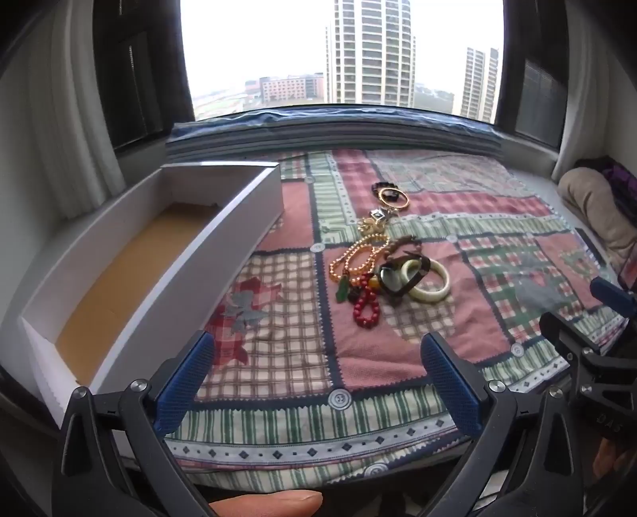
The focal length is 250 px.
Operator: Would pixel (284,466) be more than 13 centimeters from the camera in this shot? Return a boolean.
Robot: True
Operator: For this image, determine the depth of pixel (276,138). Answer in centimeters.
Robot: 66.2 centimeters
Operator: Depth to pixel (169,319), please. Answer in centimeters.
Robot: 22.3 centimeters
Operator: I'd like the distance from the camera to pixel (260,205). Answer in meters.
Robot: 0.378 meters
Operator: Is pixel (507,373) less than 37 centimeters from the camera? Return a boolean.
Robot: True
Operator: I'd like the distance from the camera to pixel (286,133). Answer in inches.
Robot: 25.8 inches
